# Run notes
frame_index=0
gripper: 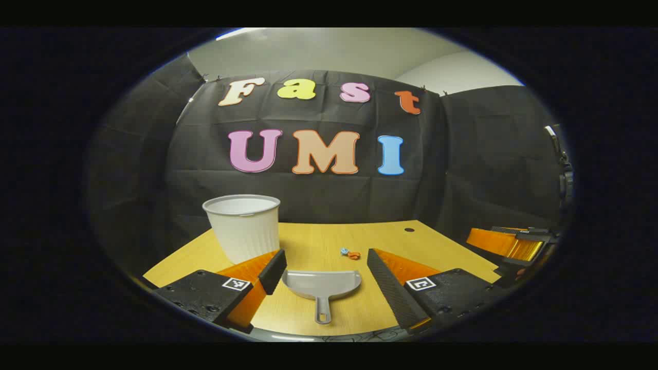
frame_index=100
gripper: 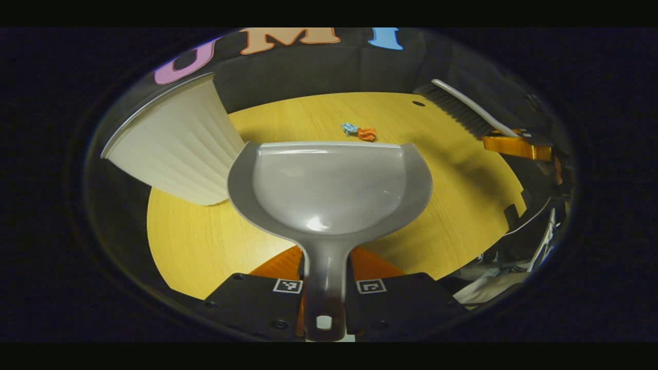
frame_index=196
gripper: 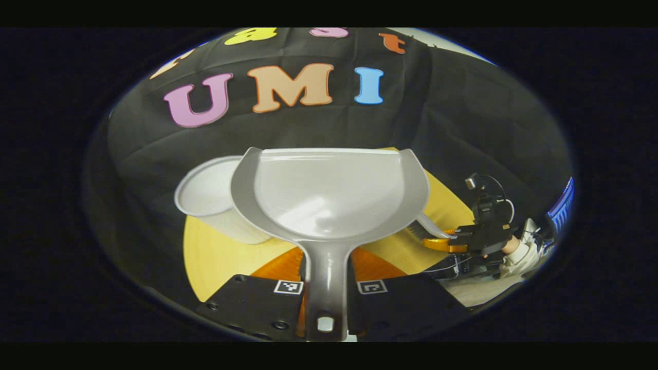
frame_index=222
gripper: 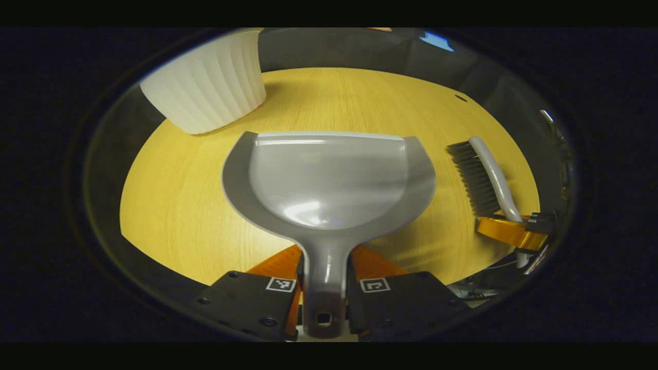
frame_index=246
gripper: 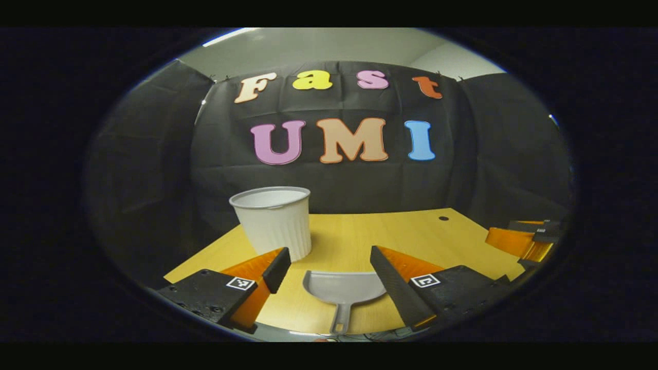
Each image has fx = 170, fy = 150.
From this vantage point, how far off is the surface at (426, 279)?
64 mm.

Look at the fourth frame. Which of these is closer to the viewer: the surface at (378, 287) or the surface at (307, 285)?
The surface at (378, 287).

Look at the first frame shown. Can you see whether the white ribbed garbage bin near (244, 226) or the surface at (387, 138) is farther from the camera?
The surface at (387, 138).

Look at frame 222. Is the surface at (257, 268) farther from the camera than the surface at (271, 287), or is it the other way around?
The surface at (257, 268).

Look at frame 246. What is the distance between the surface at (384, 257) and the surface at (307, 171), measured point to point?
596 mm.

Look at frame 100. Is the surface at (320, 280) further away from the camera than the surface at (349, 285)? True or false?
True.

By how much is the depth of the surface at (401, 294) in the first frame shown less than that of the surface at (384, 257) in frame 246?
52 mm.

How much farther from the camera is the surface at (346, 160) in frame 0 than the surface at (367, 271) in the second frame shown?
707 mm.

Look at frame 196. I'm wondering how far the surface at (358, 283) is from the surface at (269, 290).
48 mm.

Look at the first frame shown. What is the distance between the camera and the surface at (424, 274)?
80 mm.

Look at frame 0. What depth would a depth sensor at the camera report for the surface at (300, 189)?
790 mm.

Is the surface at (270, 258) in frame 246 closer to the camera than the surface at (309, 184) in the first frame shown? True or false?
True.

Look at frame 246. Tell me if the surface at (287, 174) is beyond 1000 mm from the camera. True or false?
False.

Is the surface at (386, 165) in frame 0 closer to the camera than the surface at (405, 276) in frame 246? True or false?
False.

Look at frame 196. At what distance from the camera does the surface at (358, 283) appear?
72 mm.

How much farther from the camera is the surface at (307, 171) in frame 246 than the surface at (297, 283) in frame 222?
604 mm.

